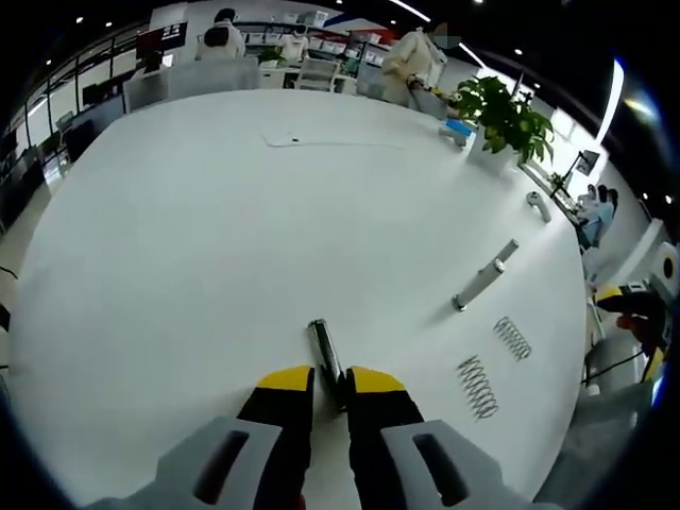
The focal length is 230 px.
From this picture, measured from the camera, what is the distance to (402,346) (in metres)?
0.146

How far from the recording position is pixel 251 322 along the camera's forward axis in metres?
0.134

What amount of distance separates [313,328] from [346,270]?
58mm

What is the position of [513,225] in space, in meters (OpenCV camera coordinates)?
(0.363, -0.079, 0.344)

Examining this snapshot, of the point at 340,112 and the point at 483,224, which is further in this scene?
the point at 340,112

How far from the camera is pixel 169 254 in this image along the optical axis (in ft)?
0.484

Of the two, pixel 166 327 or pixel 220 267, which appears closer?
pixel 166 327

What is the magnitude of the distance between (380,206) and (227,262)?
0.173 m

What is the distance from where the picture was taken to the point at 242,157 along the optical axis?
0.258 metres

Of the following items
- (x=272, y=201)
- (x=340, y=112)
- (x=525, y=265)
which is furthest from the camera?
(x=340, y=112)

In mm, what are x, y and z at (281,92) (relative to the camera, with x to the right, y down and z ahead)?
(-190, -611, 612)

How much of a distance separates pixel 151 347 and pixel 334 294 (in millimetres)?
136

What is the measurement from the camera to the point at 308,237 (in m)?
0.190

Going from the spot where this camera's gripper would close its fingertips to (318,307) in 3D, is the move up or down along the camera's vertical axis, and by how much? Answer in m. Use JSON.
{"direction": "up", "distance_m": 0.029}

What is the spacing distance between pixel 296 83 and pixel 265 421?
298.8 cm

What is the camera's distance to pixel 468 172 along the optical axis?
0.456 meters

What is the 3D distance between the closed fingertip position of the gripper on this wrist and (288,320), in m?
0.048

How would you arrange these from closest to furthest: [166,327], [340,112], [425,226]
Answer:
[166,327] → [425,226] → [340,112]

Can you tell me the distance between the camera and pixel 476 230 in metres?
0.275

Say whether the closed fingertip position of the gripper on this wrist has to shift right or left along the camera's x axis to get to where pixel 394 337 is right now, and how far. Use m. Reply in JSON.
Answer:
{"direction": "right", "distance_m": 0.039}

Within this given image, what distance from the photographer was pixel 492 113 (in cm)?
42.5

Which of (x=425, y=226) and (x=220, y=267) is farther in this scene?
(x=425, y=226)

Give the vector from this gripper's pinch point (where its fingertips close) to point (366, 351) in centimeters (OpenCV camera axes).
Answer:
(1.7, -0.2, 2.3)

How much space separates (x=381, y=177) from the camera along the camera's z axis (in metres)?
0.294

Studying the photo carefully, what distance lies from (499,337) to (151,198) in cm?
39.2

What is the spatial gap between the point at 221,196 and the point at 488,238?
0.349m

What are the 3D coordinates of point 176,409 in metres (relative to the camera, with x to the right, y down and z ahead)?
(-0.091, 0.084, 0.086)
